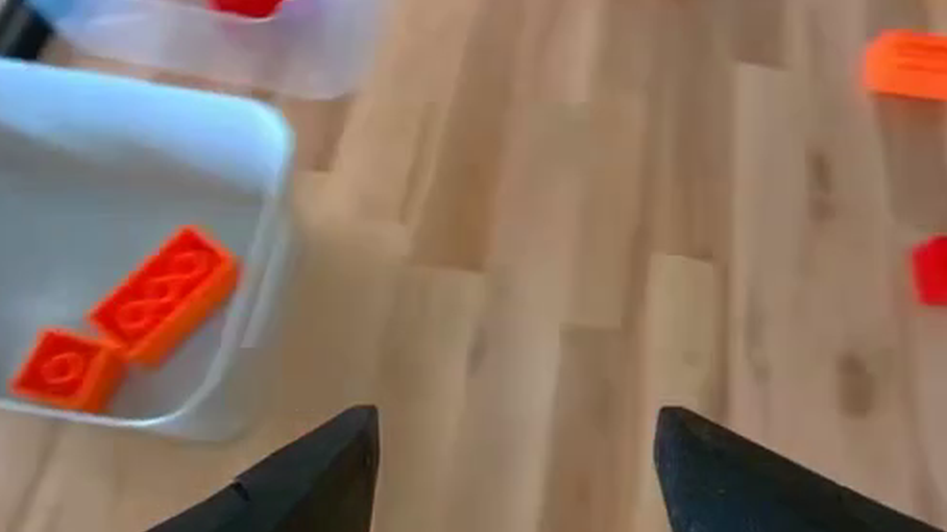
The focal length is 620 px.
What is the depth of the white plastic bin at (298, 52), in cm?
35.5
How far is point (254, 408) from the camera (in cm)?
27.9
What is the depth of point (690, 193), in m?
0.35
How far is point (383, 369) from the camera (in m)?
0.30
